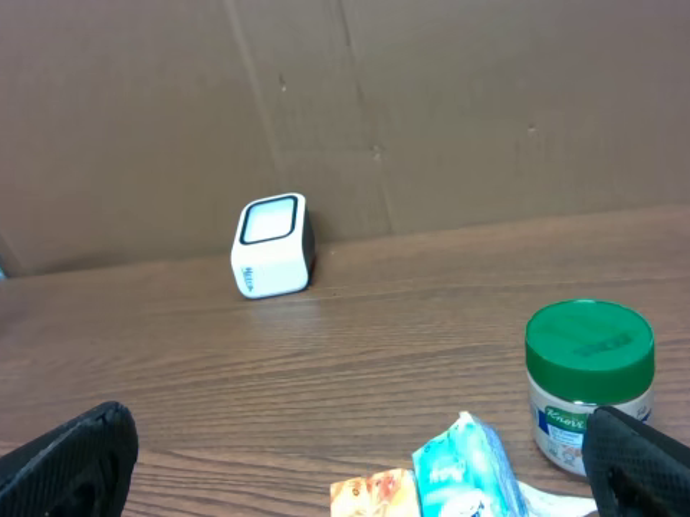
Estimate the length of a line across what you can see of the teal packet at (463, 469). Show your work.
Physical size ≈ 5.0 cm
Edge pixels: (416, 477), (508, 462)
Size in pixels = √((508 − 416)² + (477 − 462)²) = 93 px
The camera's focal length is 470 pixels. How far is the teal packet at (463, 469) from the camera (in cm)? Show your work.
Depth = focal length × physical size ÷ size in pixels = 470 × 5.0 ÷ 93 = 25.3 cm
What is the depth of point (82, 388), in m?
0.477
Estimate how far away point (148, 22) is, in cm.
60.3
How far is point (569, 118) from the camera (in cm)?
52.0
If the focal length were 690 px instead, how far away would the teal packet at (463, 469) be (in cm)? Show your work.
Depth = focal length × physical size ÷ size in pixels = 690 × 5.0 ÷ 93 = 37.1 cm
